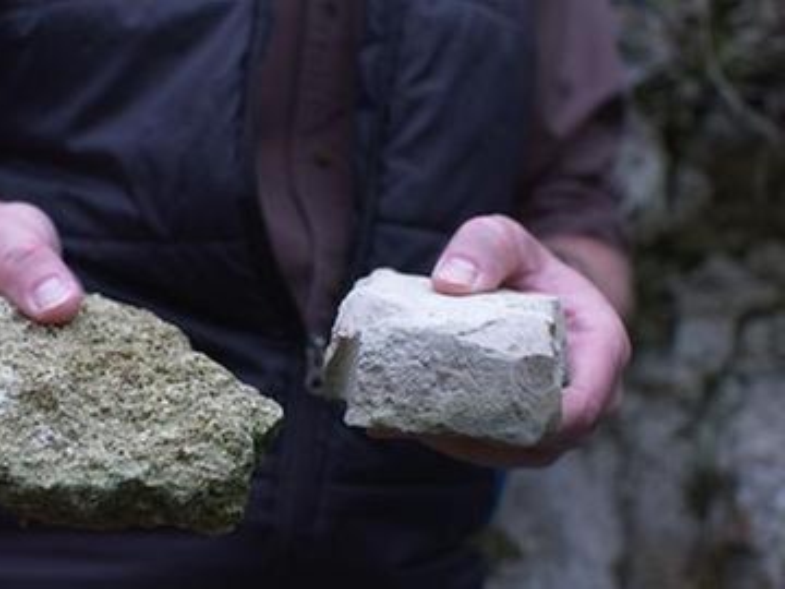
How far does the white rock @ (448, 361) lie from the point of view of this shot, in metres?
I'd estimate 1.24 meters.

How far apart, point to point, are the white rock @ (448, 361) and the point at (66, 208), in metres?
Somewhere around 0.28 meters.

Please determine whether the point at (380, 461) is closer to the camera than the point at (149, 500). (Y/N)
N

From this vantage point, how far off is the limestone rock @ (38, 417), in metres?
The limestone rock @ (38, 417) sits about 1.21 meters away.

How far does the camera sit from the point at (66, 208), in metres?
About 1.44 meters.

Measure how far the limestone rock @ (38, 417) and the point at (602, 356) are from each other. (Unit: metres)
The distance is about 0.30 meters.

what is distance of the point at (602, 356) to the camera
(Unit: metres)
Around 1.38 meters.

Measure the point at (380, 461) to the point at (149, 500), straight line. (Unit: metres)
Just about 0.26 meters.

